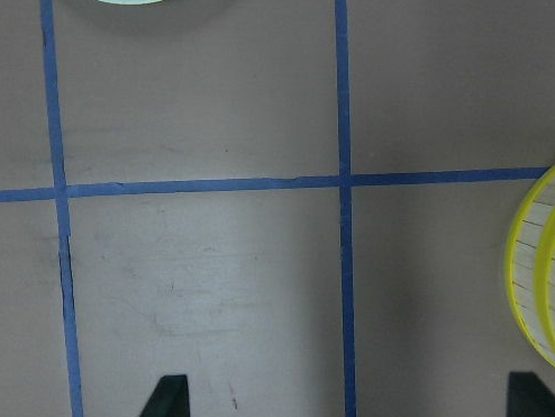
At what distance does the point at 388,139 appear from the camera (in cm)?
44.0

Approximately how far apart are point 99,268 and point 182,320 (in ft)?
0.278

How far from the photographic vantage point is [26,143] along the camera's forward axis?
0.446 metres

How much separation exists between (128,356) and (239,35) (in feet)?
0.964

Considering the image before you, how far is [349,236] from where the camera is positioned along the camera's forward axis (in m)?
0.451

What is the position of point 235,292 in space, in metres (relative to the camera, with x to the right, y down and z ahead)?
(-0.037, 0.073, 0.458)

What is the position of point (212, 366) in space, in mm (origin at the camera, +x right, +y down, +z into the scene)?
(-57, 140, 467)

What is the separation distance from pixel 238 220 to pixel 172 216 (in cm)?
5.7

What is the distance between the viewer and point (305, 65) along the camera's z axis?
1.424 feet

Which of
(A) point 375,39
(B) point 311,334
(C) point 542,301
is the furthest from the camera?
(B) point 311,334

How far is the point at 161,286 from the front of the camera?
1.506 feet

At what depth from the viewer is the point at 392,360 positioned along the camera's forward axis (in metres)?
0.463

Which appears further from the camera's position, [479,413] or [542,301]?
[479,413]

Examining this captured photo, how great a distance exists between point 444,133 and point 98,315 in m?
0.339

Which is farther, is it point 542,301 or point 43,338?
point 43,338

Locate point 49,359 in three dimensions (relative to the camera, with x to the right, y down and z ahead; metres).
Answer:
(-0.198, 0.132, 0.469)

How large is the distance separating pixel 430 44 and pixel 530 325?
0.246 m

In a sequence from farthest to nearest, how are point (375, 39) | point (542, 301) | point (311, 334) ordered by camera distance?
point (311, 334), point (375, 39), point (542, 301)

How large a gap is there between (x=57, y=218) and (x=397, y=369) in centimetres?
32.4

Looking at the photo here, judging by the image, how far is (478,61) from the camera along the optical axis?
431mm

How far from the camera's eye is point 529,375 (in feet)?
0.452

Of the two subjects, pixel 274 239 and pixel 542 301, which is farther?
pixel 274 239

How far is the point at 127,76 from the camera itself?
43.8cm
